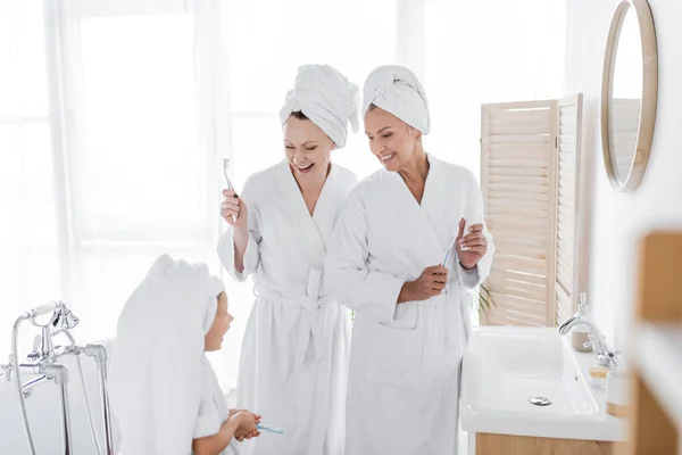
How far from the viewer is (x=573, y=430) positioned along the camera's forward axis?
1446 millimetres

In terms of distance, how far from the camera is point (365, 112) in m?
1.92

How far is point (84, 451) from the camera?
2.52 m

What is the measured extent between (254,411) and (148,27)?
6.98 ft

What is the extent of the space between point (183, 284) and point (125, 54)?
2.27 meters

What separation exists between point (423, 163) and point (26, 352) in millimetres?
2798

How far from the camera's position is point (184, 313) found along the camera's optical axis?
147cm

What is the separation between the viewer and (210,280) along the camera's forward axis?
5.13 feet

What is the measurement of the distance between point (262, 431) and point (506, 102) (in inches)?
63.2

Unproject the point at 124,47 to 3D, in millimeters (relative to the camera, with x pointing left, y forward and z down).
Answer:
(1119, 3379, -931)

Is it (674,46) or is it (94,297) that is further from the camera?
(94,297)

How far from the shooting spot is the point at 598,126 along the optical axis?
6.73 ft

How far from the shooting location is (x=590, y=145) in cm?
219

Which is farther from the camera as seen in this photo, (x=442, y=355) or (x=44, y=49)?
(x=44, y=49)

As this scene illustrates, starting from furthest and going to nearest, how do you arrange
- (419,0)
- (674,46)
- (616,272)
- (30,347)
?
(30,347) → (419,0) → (616,272) → (674,46)

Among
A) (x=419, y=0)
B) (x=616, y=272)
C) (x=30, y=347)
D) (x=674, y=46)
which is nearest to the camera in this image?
(x=674, y=46)

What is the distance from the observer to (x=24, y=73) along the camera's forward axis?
3.49m

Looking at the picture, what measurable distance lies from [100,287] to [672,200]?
121 inches

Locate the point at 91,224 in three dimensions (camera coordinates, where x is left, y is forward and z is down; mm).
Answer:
(1354, 3549, -15)

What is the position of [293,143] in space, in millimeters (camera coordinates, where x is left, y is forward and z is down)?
(148, 2059, -263)

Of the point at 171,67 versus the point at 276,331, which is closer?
the point at 276,331

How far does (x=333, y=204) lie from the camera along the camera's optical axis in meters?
2.17

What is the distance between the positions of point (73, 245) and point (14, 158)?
0.57 m
